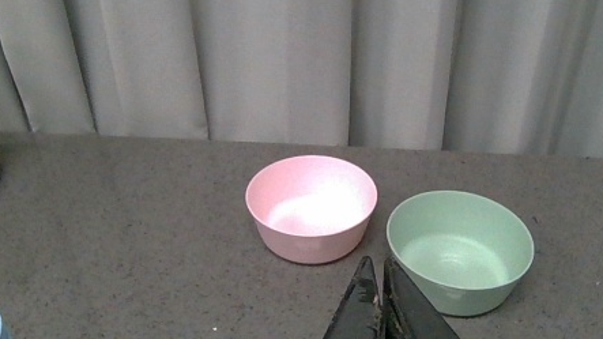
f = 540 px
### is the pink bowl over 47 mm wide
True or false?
True.

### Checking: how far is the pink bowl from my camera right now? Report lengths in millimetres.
It's roughly 543 mm from the lens.

